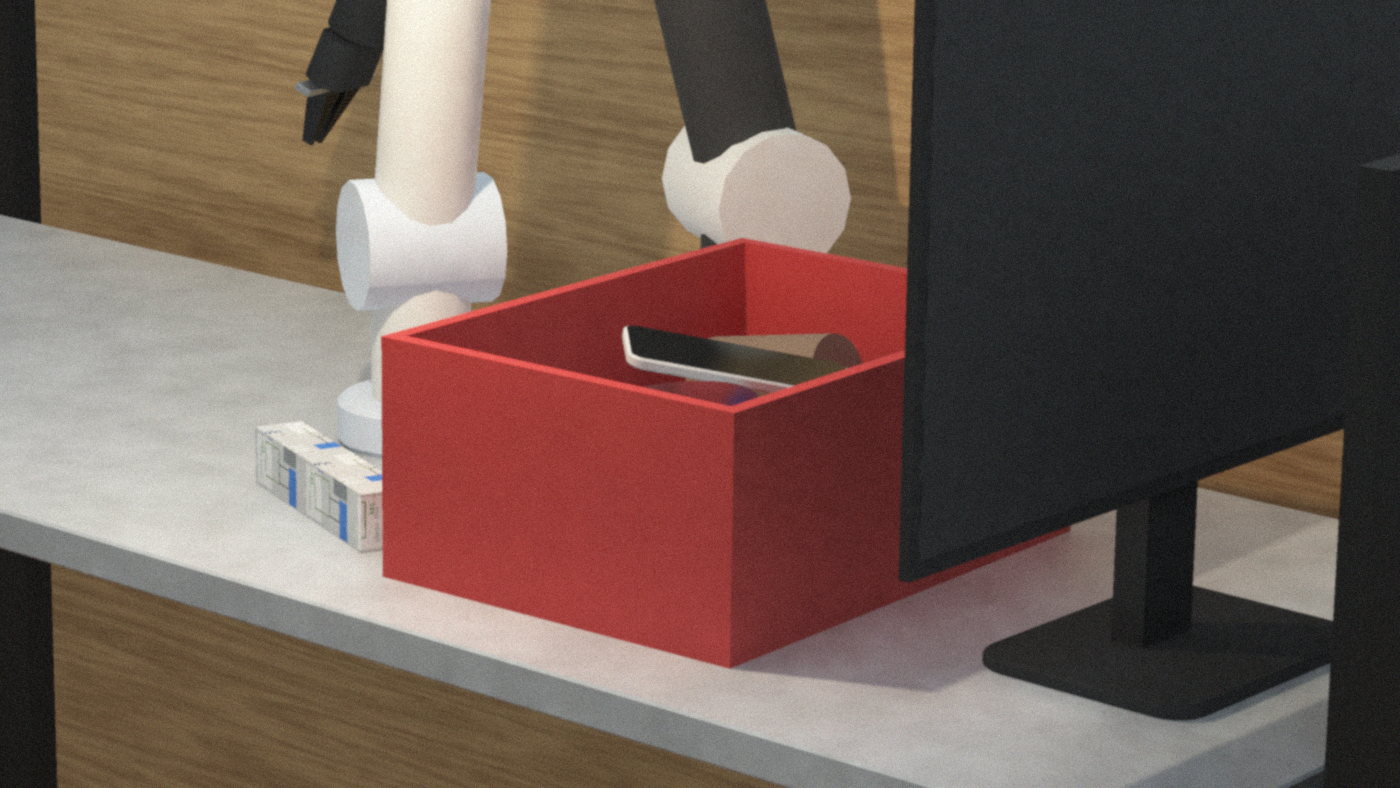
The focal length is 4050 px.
[INFO] closer to camera (point <85, 705> vs the monitor at <1131, 304>): the monitor at <1131, 304>
[INFO] the phone at <720, 360> camera depth: 9 feet
[INFO] point <1266, 682> camera distance: 8 feet
[INFO] the box at <322, 482> z-depth: 9 feet
